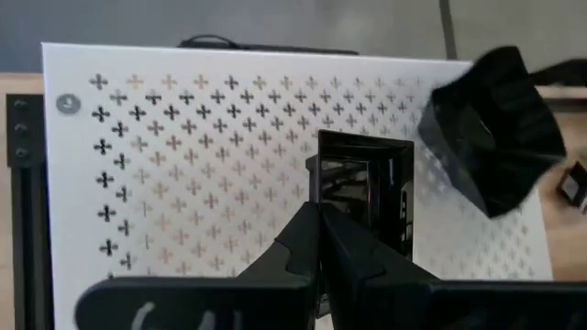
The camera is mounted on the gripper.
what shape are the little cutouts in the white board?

plus signs

Give me the range from the camera to the spot at pixel x=135, y=170. Round it. Write numbers in words.

fourteen centimetres

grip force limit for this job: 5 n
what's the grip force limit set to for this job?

the grip force limit is 5 n.

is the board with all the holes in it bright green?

no, it's white

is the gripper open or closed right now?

closed

